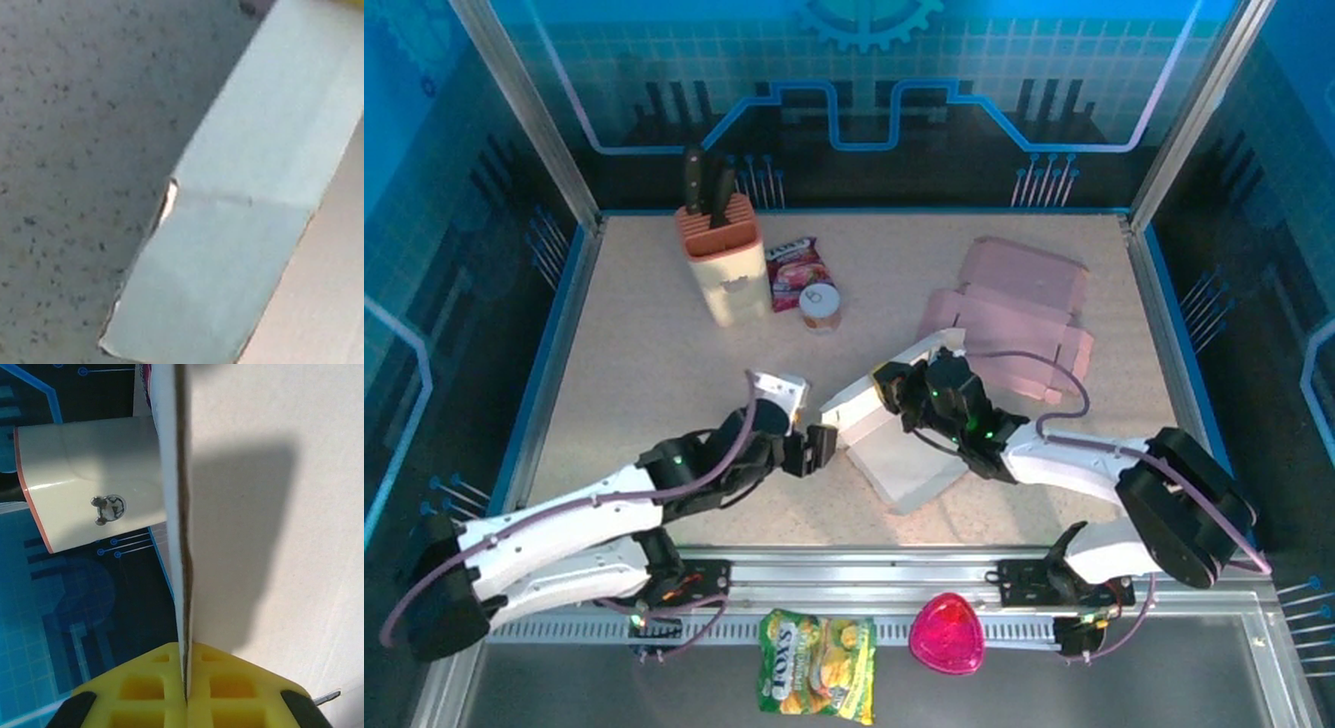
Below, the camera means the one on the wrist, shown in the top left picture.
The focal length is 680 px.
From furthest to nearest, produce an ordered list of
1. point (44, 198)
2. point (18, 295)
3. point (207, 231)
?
point (44, 198) → point (18, 295) → point (207, 231)

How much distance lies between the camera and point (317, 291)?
0.282m

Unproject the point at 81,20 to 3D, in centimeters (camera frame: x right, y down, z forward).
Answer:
(-4.6, -7.3, 32.0)

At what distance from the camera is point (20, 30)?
307 mm

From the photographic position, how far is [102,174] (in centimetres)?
28.1

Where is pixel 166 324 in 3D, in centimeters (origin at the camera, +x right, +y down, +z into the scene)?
(-0.2, 2.1, 10.1)

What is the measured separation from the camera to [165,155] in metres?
0.295

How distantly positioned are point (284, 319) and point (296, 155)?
159 millimetres

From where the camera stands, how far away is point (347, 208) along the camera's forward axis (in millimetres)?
309

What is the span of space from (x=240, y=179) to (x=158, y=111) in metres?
0.188

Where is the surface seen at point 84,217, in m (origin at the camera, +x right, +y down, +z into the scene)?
(-0.038, 0.014, 0.268)

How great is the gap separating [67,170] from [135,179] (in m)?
0.028

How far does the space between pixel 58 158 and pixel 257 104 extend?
158 millimetres

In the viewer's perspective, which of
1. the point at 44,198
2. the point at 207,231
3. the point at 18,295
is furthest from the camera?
the point at 44,198

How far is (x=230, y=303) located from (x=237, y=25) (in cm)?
26.4

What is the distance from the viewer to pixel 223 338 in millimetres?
98

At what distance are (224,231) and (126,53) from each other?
21.7 cm

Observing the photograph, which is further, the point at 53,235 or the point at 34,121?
the point at 34,121

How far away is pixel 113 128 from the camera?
11.58 inches

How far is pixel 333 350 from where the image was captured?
0.884 ft

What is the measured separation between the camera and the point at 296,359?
0.862ft

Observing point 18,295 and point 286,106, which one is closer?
point 286,106
